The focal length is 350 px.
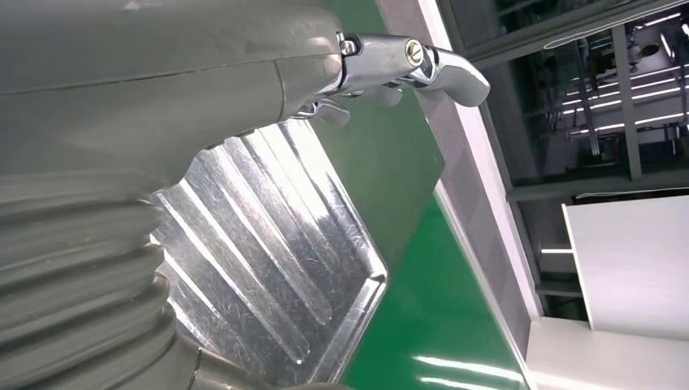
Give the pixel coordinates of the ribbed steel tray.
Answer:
(269, 244)

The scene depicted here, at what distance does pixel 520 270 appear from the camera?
12.442 feet

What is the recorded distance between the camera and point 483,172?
3247 millimetres

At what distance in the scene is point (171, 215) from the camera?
0.787ft
